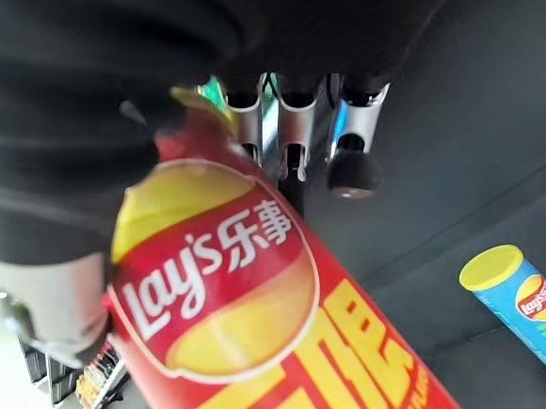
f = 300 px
Question: Does the surface at (483,159) lie beyond 0.9 meters of the camera?
Answer: no

Question: Distance of the surface at (206,242) relative to the surface at (249,240)?
Answer: 0.01 meters

Question: For this image, determine the depth of the surface at (206,242).
Answer: 0.07 meters

Question: From where the camera stands, is the surface at (494,122) or the surface at (306,382) closer?
Answer: the surface at (306,382)

Question: Give the depth of the surface at (232,317) relative to the camera.
Answer: 0.07 meters

Question: Guess how far the surface at (249,240) is from the lens.
Answer: 0.08 meters

Question: Tell me the distance from the camera to the surface at (210,232).
Answer: 0.07 meters

